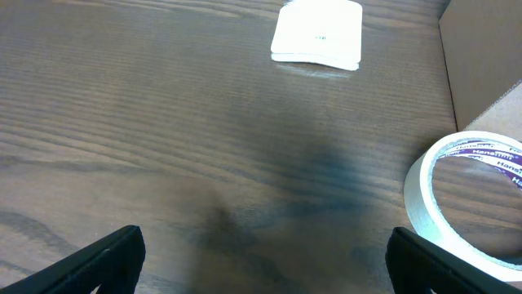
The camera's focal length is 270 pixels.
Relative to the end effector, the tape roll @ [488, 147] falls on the right.
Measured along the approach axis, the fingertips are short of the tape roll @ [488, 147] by 90 mm.
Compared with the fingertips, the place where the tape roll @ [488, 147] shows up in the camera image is higher.
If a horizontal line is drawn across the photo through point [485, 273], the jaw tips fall above it.
